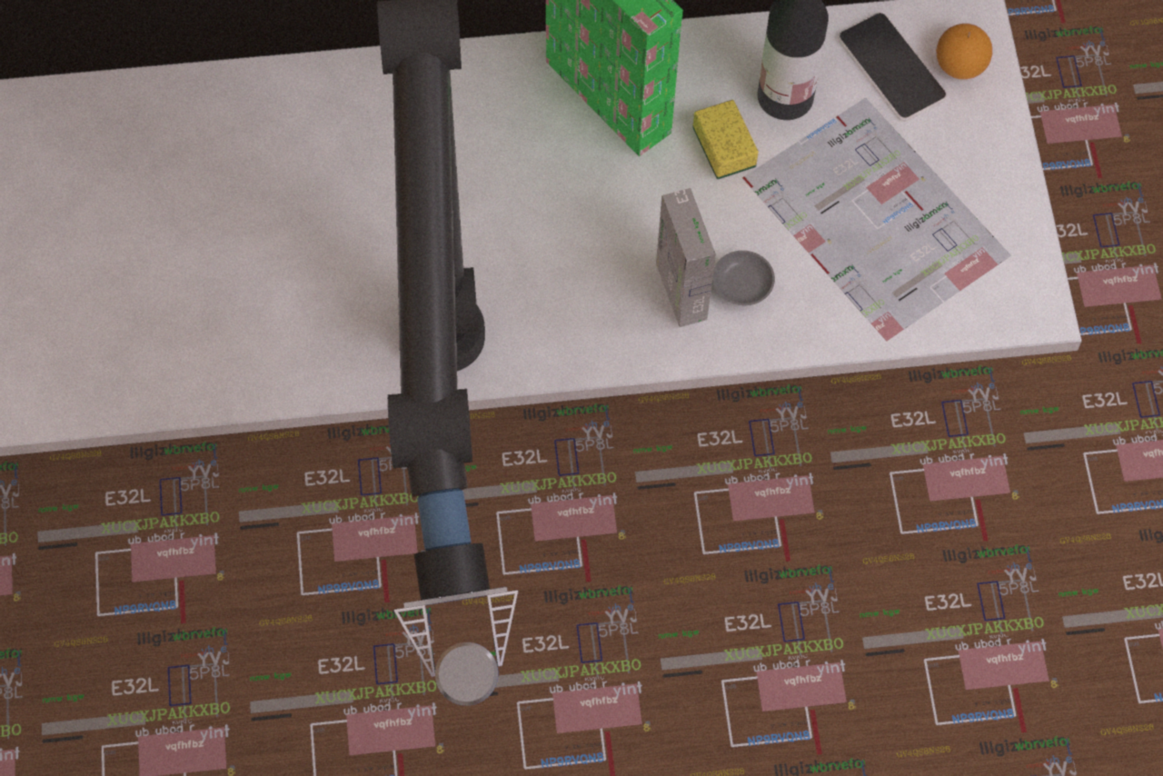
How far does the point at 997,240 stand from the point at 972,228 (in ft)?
0.115

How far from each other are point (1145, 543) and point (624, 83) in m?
1.149

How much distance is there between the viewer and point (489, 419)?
3730 mm

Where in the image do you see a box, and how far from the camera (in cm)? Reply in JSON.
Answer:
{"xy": [685, 257], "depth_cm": 294.5}

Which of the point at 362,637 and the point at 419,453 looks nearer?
the point at 419,453

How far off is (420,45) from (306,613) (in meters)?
1.199

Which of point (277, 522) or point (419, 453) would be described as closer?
point (419, 453)

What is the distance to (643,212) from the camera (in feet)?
10.411

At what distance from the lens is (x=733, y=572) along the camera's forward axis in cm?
362.8

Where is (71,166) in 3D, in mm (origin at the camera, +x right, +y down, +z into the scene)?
(-667, -289, 3191)

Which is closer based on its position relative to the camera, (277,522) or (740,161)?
(740,161)

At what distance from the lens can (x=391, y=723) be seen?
3.521m

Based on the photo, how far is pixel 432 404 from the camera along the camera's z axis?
8.586 ft

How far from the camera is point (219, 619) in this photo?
11.764 feet

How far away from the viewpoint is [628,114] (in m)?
3.149

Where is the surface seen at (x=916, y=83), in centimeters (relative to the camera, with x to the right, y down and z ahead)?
(44.6, -40.6, 325.4)

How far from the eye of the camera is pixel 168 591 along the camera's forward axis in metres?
3.604

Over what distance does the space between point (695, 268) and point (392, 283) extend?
16.23 inches
